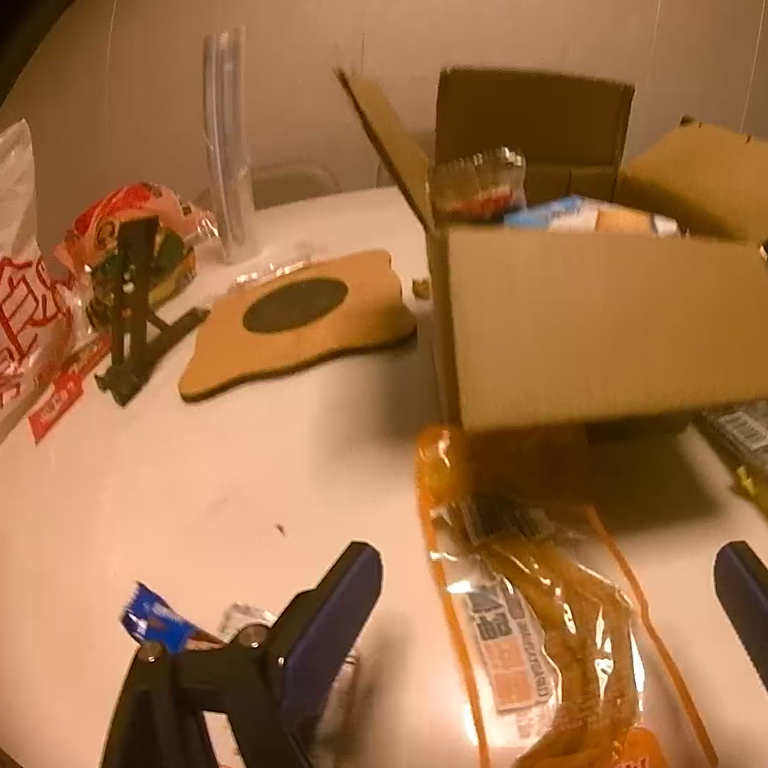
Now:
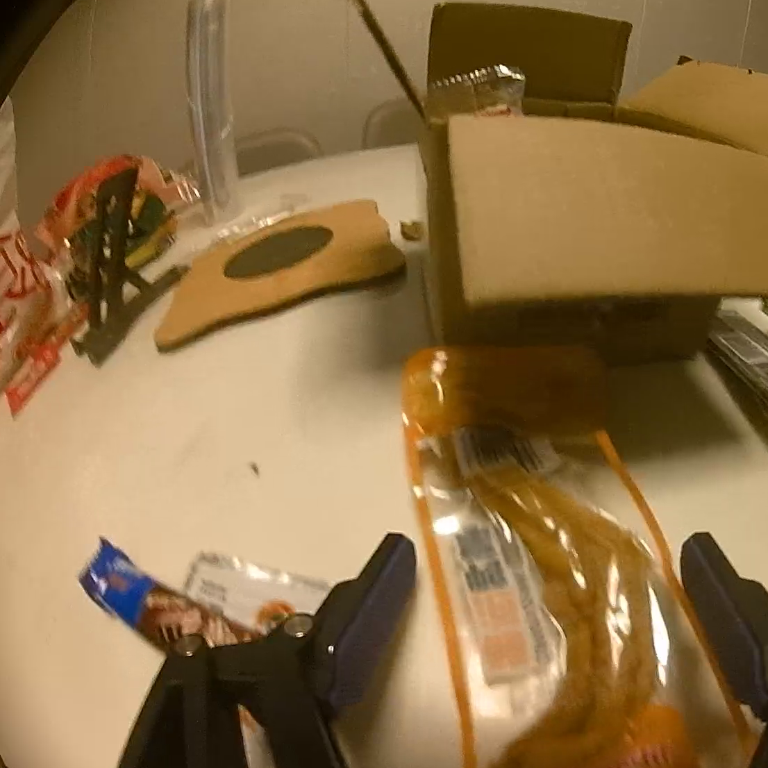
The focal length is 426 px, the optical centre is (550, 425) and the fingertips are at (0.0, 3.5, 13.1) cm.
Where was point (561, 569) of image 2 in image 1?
[556, 619]
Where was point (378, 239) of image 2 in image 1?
[391, 299]
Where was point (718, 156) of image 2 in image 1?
[704, 258]
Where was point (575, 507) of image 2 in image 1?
[567, 566]
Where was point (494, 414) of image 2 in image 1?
[494, 483]
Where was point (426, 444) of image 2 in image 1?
[438, 513]
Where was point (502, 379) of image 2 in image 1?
[501, 450]
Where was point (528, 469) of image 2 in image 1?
[527, 536]
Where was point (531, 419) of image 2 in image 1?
[528, 488]
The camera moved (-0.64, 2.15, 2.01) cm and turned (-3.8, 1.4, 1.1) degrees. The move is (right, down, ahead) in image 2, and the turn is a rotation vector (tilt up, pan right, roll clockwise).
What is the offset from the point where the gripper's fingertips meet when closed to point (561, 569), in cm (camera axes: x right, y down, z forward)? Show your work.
Match in image 1: (556, 619)
Lens distortion: too large to triangulate
Estimated depth ≈ 12.5 cm
Right of the camera ≈ 0.3 cm
Down from the camera ≈ 4.4 cm
Offset = (right, down, depth) - fingertips = (0.3, 4.4, 12.5) - (0.0, 3.5, 13.1) = (0.3, 0.9, -0.6) cm
Would closing now pinch that exact spot? yes
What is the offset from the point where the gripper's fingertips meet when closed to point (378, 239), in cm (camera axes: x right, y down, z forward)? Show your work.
Match in image 1: (391, 299)
Lens distortion: too large to triangulate
Estimated depth ≈ 27.5 cm
Right of the camera ≈ -12.8 cm
Down from the camera ≈ -13.7 cm
Offset = (right, down, depth) - fingertips = (-12.8, -13.7, 27.5) - (0.0, 3.5, 13.1) = (-12.8, -17.2, 14.4) cm
Would closing now pinch that exact spot? no
